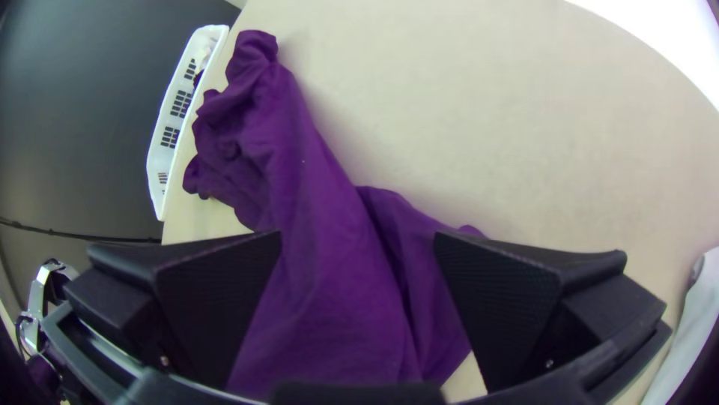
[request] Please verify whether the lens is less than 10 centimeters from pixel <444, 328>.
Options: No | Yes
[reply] No
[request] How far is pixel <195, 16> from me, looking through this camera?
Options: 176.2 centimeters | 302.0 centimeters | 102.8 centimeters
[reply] 102.8 centimeters
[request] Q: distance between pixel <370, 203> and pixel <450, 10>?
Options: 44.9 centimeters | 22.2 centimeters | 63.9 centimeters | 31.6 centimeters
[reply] 22.2 centimeters
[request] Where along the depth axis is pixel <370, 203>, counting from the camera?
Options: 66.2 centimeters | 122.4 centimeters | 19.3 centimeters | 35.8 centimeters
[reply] 19.3 centimeters
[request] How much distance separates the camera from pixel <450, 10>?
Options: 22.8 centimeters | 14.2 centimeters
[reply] 22.8 centimeters
